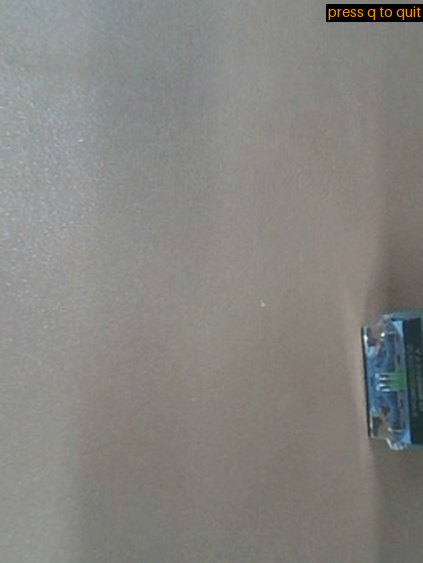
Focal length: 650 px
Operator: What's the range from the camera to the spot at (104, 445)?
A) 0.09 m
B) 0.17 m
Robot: B
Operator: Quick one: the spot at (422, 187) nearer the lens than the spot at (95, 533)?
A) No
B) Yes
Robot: A
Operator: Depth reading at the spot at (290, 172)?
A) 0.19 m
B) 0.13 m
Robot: A
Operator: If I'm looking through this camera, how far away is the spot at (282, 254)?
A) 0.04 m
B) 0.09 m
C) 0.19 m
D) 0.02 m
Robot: C
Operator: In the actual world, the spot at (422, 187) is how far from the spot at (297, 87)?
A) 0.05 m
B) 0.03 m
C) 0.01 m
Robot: A
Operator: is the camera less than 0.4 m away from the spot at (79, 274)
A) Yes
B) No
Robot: A
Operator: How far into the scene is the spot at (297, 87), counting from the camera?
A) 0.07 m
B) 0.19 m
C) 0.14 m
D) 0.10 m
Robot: B
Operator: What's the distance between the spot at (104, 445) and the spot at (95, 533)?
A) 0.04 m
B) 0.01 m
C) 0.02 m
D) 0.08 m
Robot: C
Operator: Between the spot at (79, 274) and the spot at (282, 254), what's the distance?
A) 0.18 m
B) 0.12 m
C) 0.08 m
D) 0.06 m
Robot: D
